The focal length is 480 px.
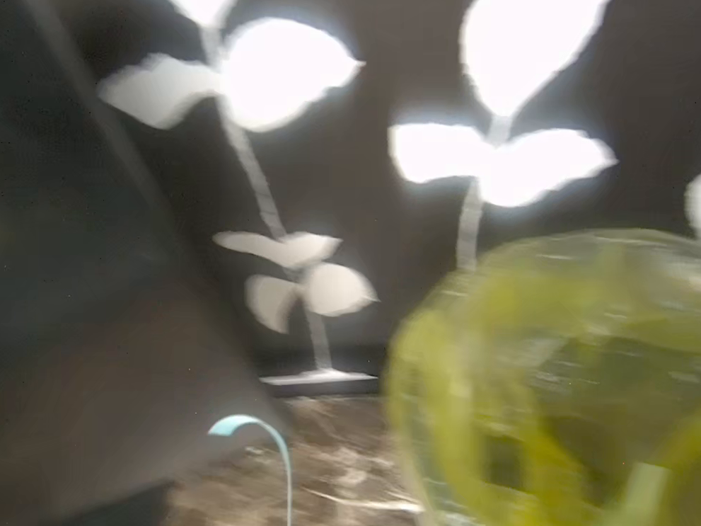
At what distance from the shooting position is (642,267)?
0.335 m

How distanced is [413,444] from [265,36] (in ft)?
0.918

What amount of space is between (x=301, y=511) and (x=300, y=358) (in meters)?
0.179

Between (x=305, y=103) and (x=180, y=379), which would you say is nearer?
(x=180, y=379)

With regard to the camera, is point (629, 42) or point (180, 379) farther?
point (629, 42)

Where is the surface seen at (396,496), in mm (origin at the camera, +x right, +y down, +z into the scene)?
(48, 238, 504)

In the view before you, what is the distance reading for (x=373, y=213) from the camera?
1.535ft

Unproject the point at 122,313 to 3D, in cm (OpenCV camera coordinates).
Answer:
(-11.1, 2.3, 21.5)

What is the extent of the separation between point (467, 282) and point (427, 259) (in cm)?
16.7

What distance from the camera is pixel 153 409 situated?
0.263m

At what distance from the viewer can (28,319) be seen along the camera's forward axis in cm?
20.3

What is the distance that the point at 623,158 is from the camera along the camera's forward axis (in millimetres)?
433

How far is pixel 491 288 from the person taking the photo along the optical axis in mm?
353

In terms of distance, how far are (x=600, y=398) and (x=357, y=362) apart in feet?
0.907

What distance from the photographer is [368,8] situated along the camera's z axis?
350 millimetres

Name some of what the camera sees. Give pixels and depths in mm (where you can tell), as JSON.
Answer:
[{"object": "light blue sticky note", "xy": [288, 503], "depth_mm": 510}, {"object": "yellow bag", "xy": [673, 481]}]

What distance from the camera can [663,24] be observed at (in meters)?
0.360

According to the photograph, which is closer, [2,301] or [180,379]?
[2,301]
